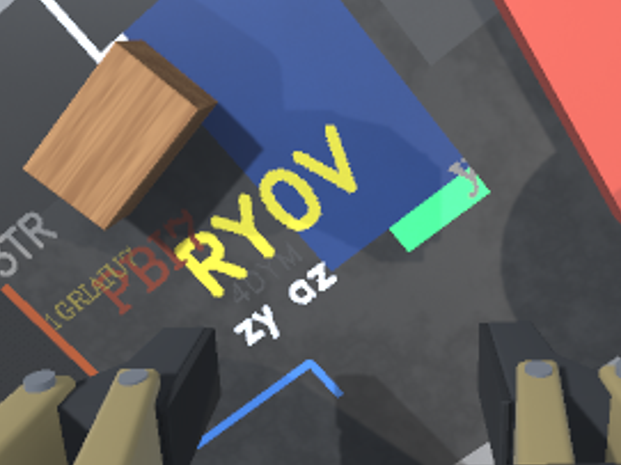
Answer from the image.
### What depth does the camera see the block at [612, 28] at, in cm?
It's 12.6 cm away.

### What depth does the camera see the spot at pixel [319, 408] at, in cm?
It's 18.4 cm away.

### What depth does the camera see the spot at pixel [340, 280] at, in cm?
It's 17.1 cm away.

